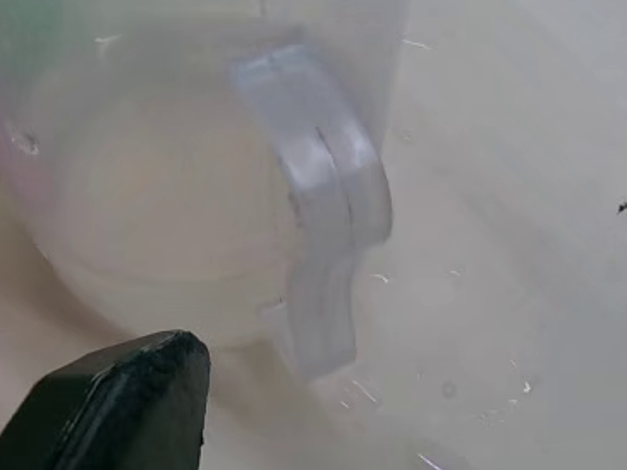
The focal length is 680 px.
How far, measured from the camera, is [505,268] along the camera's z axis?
0.17 meters

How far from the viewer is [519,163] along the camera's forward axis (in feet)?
0.61

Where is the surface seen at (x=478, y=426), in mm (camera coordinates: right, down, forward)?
(36, 42, 143)

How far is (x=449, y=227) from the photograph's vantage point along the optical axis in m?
0.17

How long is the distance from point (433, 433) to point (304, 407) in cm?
2.9

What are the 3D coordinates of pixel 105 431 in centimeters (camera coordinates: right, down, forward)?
(-2.0, 1.9, 6.6)

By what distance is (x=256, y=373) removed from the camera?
0.15 meters

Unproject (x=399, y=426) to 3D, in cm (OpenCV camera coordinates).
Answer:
(1.9, 4.2, 14.3)

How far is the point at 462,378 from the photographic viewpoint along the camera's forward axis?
0.15 metres

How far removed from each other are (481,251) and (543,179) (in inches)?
1.27

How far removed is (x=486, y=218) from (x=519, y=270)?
0.057ft

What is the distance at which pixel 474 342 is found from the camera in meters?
0.15

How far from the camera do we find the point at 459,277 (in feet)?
0.54

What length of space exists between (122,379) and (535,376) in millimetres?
107

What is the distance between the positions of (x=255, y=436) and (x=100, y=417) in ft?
0.26

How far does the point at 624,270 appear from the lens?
16.8 cm

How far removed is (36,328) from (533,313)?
11.4 centimetres

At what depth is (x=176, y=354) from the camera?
0.09 meters
